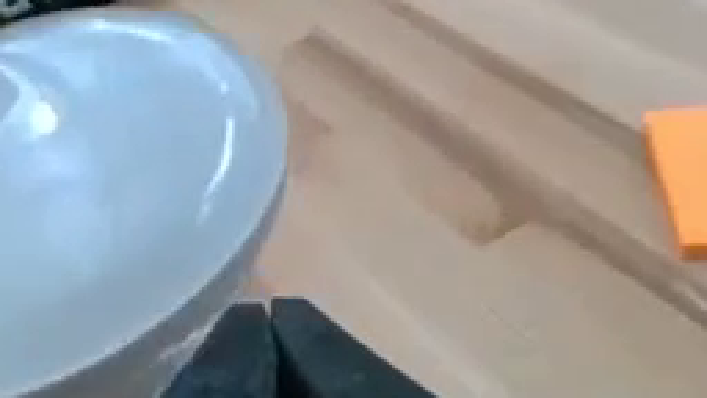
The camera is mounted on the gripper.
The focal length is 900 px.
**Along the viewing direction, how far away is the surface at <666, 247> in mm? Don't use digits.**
three hundred thirty-six millimetres

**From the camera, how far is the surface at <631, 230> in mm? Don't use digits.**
three hundred forty-four millimetres

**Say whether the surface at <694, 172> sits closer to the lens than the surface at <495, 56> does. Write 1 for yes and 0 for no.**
1

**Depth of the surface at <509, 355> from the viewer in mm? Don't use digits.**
three hundred nine millimetres

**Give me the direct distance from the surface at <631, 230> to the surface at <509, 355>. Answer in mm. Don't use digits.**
seventy-one millimetres

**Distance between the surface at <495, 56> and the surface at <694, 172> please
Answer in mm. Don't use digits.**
one hundred twenty millimetres

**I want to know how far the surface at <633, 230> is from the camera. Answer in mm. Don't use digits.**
three hundred forty-four millimetres

